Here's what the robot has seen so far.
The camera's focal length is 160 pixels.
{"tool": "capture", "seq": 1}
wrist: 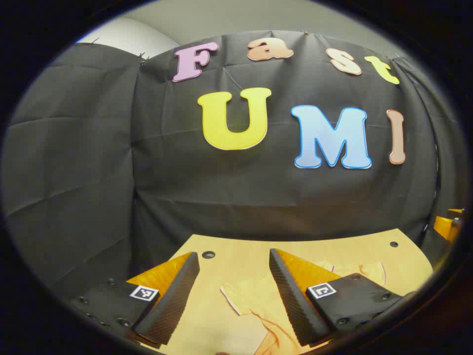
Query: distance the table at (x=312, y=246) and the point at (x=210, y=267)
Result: ~47.0 cm
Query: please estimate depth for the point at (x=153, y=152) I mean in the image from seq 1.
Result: ~86.4 cm
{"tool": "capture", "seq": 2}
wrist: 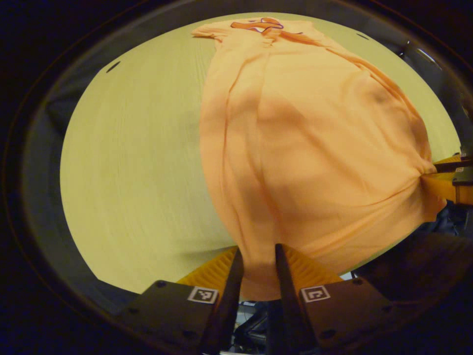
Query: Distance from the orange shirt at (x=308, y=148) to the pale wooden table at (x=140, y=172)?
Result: ~18.8 cm
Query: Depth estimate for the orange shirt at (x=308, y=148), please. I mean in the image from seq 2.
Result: ~13.5 cm
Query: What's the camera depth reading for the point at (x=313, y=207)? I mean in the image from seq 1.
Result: ~67.4 cm
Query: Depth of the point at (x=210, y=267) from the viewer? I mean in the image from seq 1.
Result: ~52.7 cm
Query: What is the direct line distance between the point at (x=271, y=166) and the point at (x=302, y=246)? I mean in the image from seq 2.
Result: ~9.6 cm
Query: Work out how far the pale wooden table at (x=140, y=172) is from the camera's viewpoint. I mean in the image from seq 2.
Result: ~16.6 cm
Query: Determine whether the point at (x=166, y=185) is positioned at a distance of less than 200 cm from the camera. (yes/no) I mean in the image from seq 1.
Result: Yes
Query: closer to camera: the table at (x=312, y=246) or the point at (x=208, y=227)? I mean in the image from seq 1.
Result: The table at (x=312, y=246)
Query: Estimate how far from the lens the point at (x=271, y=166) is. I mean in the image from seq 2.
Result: ~13.8 cm
